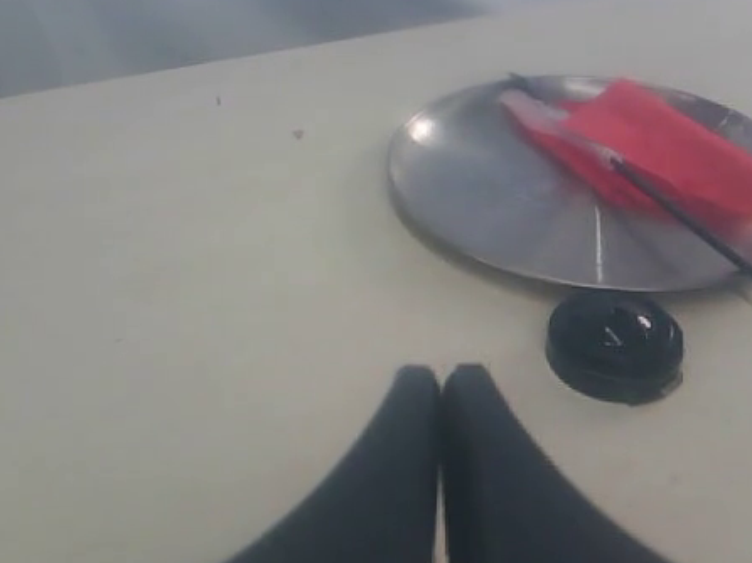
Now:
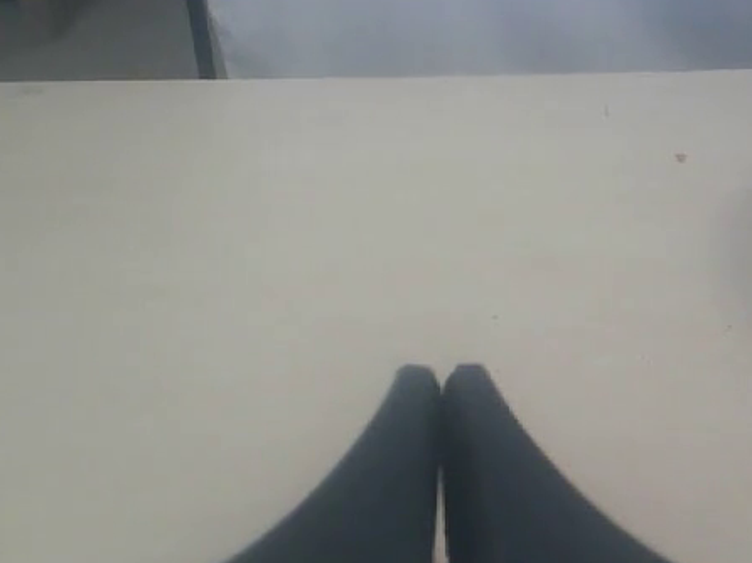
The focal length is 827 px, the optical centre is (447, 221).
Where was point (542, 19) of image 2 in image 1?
[150, 16]
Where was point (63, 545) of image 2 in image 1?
out of view
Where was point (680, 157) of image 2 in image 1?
[298, 134]
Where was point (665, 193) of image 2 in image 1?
[287, 172]
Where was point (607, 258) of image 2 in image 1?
[237, 250]
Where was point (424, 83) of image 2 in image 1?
[11, 106]
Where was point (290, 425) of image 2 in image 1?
out of view
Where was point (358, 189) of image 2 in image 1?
out of view
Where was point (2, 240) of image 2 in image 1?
out of view
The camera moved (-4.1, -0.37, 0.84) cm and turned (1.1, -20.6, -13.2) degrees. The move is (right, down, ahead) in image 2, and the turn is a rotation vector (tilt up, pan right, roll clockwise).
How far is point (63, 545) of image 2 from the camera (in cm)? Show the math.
In image 1: out of view, so can't triangulate
Depth by eye ≈ 31.0 cm
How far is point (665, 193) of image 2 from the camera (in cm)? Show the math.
In image 1: (287, 172)
Lens distortion: small
Corrected for the turn = (287, 172) rotated by (-1.1, 20.6, 13.2) degrees = (599, 187)
Shift in x = 599 − 665 = -66 px
Pixels from centre = 599 − 447 = 152 px
Depth = (focal length × move right − pixels from centre × move ahead) / shift = (827 × (-4.1) − 152 × 0.84) / (-66) = (-3390.7 − 127.68) / (-66) = -3518.38 / (-66) = 53.3 cm
